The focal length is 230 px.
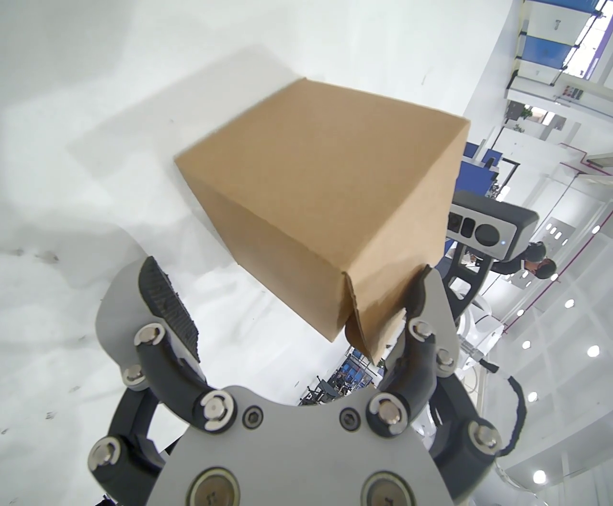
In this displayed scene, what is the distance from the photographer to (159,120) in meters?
0.077

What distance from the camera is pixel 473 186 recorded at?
34.13 inches

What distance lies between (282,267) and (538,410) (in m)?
7.345

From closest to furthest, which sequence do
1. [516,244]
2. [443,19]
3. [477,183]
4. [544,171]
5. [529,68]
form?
[516,244] → [443,19] → [477,183] → [529,68] → [544,171]

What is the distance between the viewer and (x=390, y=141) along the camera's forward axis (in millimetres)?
78

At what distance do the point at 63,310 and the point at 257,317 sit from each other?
5.78 inches

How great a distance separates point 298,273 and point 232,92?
0.261ft

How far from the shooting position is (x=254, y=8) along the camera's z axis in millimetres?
80

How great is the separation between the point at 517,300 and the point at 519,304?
0.131m

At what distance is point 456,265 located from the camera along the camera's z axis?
22.1 centimetres

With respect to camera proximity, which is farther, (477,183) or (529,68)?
(529,68)

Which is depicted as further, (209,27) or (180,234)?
(180,234)

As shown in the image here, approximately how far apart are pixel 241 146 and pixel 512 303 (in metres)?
8.091

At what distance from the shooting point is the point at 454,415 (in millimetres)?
68

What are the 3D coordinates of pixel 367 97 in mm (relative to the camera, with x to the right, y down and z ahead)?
(29, -67, 92)

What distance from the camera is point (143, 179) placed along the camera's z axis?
0.084 meters

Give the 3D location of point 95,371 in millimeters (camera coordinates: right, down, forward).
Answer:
(-104, 57, 110)

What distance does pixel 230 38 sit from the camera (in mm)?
80

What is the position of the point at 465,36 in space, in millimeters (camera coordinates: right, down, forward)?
(197, -263, 243)

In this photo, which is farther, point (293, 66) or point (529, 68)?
point (529, 68)

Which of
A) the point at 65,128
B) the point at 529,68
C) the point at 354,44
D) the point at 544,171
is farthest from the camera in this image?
the point at 544,171

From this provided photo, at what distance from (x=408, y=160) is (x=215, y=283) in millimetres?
125

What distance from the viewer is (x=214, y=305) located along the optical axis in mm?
158
